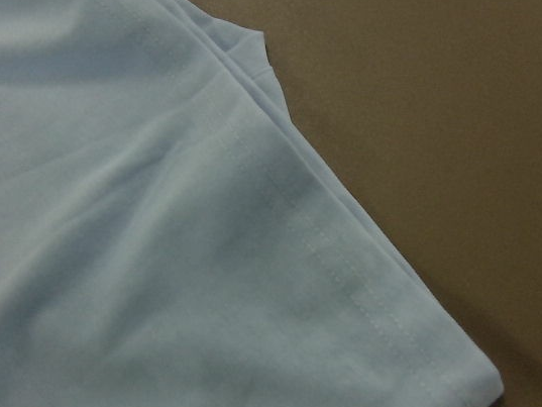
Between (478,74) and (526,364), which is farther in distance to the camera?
(478,74)

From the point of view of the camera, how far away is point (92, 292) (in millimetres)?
179

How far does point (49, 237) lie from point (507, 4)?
21.4 centimetres

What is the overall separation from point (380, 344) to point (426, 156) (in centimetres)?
7.3

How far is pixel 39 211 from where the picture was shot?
19.3cm

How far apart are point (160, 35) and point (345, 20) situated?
83 millimetres

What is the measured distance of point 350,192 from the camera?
18.0 centimetres

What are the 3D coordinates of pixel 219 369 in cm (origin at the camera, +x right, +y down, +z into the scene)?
(-1.8, 5.8, 16.4)

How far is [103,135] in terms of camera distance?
201 millimetres

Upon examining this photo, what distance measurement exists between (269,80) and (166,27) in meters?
0.056

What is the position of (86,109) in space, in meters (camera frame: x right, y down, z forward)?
(-0.082, -0.042, 0.206)

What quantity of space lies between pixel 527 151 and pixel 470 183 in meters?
0.025

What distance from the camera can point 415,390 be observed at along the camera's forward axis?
0.154 m

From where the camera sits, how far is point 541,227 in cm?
16.6

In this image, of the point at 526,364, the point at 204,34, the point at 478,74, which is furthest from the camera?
the point at 204,34

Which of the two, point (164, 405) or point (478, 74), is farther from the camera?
point (478, 74)

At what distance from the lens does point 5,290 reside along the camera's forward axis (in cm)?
18.4

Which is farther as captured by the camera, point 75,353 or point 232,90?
point 232,90

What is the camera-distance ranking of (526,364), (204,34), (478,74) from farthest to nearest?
(204,34) → (478,74) → (526,364)

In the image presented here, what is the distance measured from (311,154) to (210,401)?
0.098 metres

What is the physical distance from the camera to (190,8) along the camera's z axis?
8.54 inches

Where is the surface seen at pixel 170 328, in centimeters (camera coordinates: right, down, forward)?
(-3.7, 4.6, 17.1)

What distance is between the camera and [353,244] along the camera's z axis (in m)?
0.172
